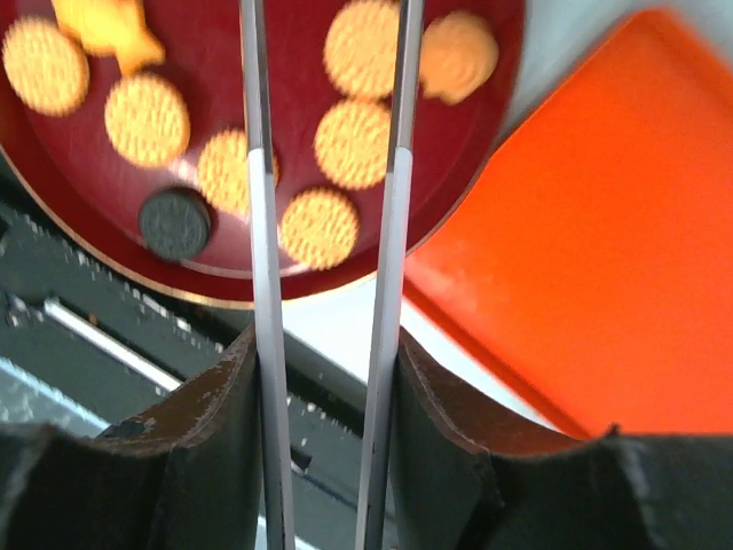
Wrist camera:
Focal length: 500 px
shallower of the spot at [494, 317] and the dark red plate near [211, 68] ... dark red plate near [211, 68]
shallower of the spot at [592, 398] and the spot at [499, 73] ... spot at [499, 73]
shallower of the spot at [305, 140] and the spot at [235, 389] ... spot at [235, 389]
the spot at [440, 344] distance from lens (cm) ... 34.0
